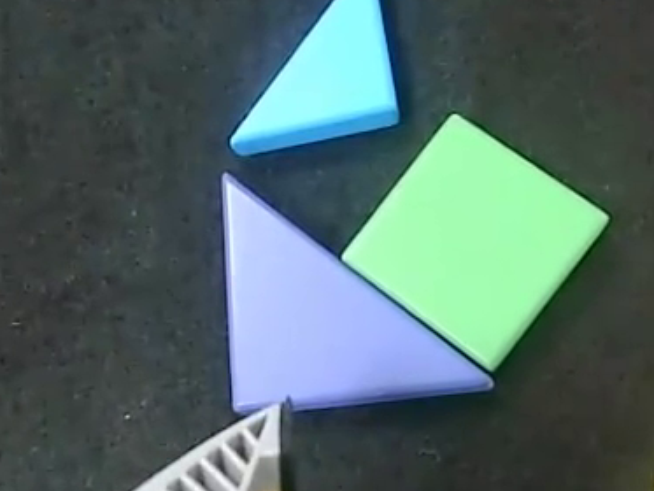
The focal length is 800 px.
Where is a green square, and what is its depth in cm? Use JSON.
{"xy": [476, 239], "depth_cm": 14.0}
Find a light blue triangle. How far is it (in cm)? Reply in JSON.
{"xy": [334, 69], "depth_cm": 15.5}
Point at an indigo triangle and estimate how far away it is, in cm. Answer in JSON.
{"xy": [305, 327], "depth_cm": 14.2}
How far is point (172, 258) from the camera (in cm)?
16.1
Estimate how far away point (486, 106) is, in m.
0.157
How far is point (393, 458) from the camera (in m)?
0.145
